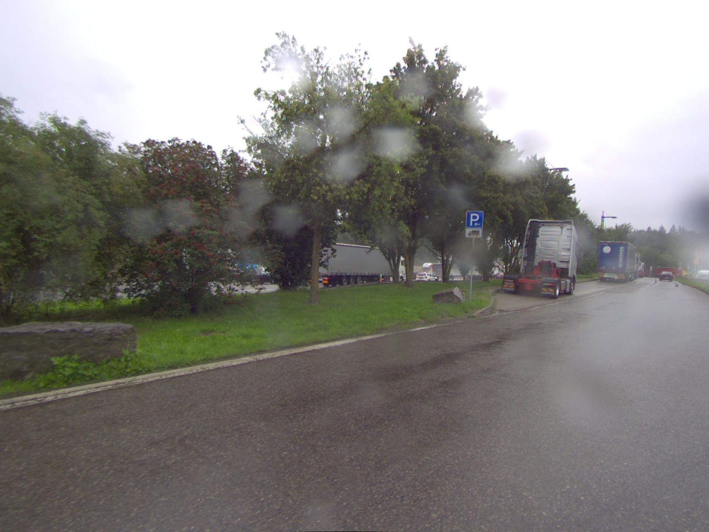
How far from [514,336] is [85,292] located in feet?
27.9

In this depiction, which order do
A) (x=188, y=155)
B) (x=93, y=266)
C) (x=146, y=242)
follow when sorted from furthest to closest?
(x=188, y=155), (x=146, y=242), (x=93, y=266)

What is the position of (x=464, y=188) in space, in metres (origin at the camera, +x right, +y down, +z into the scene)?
(4.69, -3.18, 18.72)

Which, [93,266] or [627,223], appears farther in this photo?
[627,223]

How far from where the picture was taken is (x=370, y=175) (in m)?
11.2

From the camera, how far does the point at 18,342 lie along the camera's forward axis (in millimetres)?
4842

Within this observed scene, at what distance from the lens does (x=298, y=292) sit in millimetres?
14951

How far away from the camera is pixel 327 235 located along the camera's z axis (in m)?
17.5

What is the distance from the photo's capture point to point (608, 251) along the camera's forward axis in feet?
149

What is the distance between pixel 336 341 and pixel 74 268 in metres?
5.01

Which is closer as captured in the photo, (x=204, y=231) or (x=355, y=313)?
(x=204, y=231)

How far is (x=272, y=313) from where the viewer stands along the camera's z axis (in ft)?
35.2

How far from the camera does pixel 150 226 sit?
1021cm

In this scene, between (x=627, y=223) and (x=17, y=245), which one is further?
(x=627, y=223)

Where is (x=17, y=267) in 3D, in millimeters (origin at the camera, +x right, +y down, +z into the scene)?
(-5832, 30, 7439)

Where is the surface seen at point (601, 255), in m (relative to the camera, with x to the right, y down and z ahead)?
(25.56, -1.01, 45.84)

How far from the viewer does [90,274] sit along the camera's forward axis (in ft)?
29.7

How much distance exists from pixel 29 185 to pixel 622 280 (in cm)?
4971

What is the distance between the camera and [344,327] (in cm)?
917

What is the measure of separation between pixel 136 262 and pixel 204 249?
7.29 ft

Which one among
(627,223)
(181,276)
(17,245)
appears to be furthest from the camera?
(627,223)

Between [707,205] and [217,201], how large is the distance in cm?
3116

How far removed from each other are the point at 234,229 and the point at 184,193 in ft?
4.63
